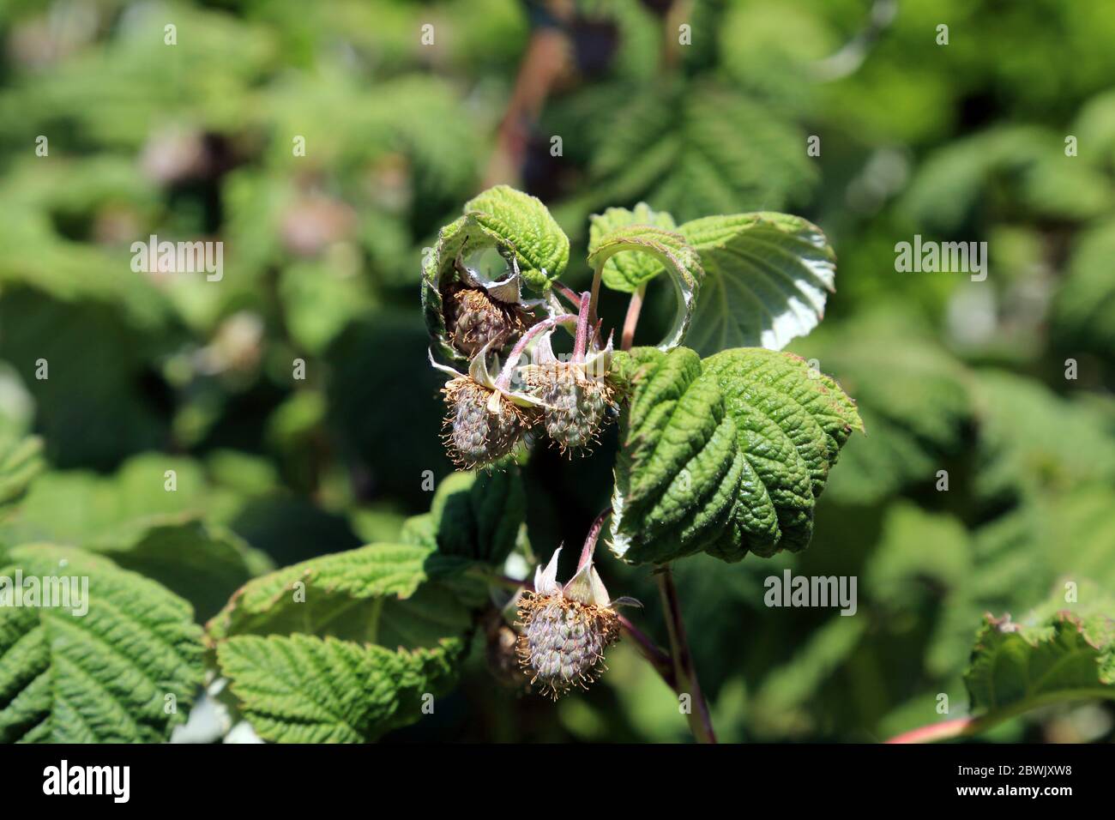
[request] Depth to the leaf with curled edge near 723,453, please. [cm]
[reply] The depth is 24.2 cm.
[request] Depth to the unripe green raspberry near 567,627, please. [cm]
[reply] The depth is 24.5 cm.
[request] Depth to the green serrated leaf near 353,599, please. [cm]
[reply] The depth is 28.2 cm.
